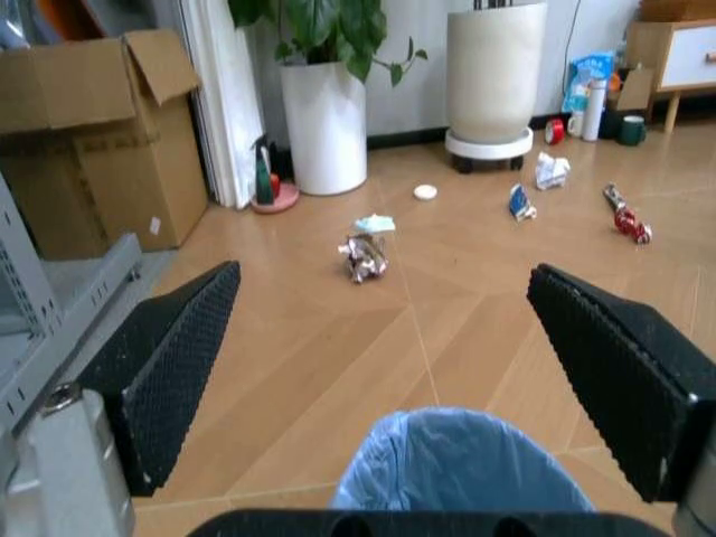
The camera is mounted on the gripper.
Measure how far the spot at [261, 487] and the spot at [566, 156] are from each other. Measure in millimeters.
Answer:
The distance is about 1775 millimeters.
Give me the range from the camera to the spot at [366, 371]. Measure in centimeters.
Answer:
Somewhere near 82.0 centimeters.
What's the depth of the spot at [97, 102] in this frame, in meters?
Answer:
Its depth is about 1.134 meters.
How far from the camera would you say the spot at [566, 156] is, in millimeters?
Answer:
1742 millimeters, roughly.
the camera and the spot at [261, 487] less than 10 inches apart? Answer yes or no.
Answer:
No
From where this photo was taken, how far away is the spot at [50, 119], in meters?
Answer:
I'd say 1.135 meters.
